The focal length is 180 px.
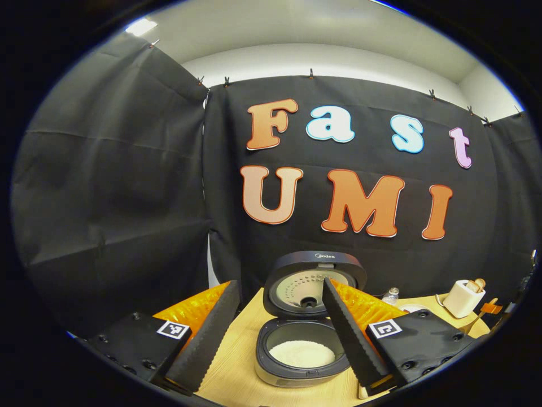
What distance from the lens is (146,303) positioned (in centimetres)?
52.9

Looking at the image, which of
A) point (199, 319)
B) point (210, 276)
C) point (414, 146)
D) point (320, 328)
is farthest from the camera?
point (210, 276)

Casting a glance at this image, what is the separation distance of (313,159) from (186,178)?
2.108ft

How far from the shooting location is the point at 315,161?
2.576ft

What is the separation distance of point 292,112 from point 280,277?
2.799 feet

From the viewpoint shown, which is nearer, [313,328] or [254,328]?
[313,328]

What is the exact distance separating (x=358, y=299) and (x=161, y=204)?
32.11 inches

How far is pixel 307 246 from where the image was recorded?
0.813m

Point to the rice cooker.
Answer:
(302, 353)

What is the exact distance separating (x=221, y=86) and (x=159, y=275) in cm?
129.8

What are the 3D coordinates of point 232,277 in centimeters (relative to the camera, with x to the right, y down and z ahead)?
(-24.8, 53.8, 105.2)

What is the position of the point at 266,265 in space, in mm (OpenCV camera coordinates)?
(-24, 381, 919)

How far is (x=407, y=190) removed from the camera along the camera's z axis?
0.631 meters

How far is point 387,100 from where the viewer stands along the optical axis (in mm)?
626

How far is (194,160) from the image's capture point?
92.1cm

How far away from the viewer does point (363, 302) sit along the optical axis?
9.3 centimetres

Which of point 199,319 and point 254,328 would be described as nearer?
point 199,319

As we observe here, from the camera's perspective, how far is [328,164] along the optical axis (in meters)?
0.763
